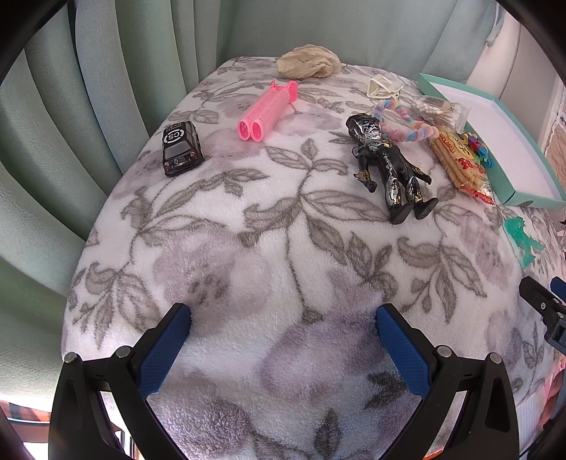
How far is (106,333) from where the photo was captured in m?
0.092

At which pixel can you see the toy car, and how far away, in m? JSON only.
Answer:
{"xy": [182, 149], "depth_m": 0.139}

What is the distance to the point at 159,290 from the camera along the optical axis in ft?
0.356

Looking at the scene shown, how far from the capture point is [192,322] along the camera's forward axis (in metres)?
0.101

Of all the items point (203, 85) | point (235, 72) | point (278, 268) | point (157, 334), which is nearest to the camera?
point (157, 334)

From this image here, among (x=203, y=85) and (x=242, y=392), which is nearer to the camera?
(x=242, y=392)

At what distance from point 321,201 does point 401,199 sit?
0.180 ft

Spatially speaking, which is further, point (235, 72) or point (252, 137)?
point (235, 72)

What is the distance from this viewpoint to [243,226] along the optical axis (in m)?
0.129

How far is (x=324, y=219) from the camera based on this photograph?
0.433ft

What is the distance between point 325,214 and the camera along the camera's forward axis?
0.134 meters

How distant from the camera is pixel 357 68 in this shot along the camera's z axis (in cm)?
30.0

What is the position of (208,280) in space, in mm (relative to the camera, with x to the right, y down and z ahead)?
(-40, 20, 112)

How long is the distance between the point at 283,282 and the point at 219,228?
0.051m

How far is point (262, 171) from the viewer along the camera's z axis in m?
0.152

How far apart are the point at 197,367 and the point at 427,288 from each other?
0.135 metres

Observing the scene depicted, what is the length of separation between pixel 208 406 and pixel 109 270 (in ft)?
0.349

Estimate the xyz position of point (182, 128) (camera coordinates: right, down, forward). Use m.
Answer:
(-0.081, -0.093, 0.145)
